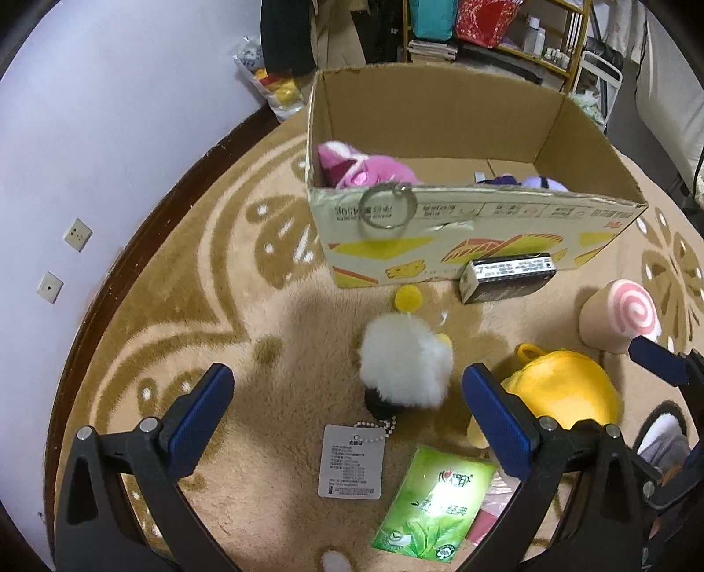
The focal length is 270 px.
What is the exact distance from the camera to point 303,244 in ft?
0.782

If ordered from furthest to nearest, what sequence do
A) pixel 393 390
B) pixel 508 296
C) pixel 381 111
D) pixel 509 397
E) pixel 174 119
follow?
1. pixel 174 119
2. pixel 381 111
3. pixel 508 296
4. pixel 393 390
5. pixel 509 397

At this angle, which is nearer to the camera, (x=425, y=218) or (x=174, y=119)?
(x=425, y=218)

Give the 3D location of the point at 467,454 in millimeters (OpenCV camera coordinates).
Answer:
(82, 115, 148)

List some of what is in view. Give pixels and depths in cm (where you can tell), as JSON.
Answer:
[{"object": "green tissue pack", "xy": [433, 506], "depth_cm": 11.1}, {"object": "metal ring", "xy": [387, 206]}, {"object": "cardboard box", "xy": [462, 229], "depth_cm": 13.6}, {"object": "purple plush", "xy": [540, 181], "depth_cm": 17.9}, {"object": "purple wall", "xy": [111, 131]}, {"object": "white fluffy plush", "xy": [402, 360], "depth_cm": 13.4}]

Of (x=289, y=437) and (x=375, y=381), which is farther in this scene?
(x=289, y=437)

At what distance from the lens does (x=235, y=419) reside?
0.544ft

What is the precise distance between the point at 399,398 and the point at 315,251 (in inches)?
5.63

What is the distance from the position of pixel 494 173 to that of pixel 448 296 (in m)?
0.159

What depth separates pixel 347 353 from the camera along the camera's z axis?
186mm

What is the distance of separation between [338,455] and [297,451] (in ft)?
0.091

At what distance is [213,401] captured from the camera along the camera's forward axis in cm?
8.3

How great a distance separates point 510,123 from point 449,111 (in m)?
0.070

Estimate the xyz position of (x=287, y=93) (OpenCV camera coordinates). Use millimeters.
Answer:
(-246, -788, 880)

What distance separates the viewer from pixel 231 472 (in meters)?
0.150

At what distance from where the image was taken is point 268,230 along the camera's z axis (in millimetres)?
250

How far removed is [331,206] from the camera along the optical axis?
11.5 centimetres

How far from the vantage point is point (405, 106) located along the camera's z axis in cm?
19.7
